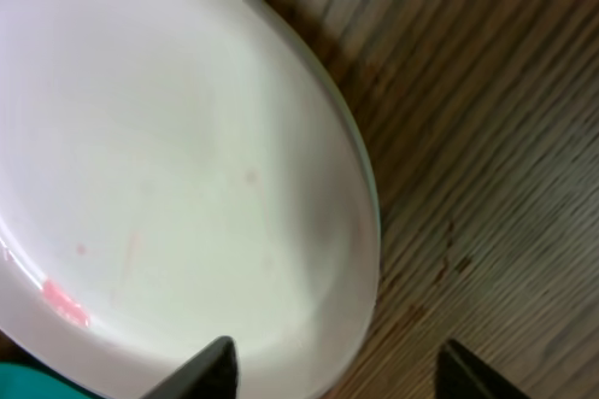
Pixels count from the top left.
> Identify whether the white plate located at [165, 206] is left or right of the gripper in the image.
Left.
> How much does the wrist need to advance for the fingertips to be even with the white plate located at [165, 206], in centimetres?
6.6cm.
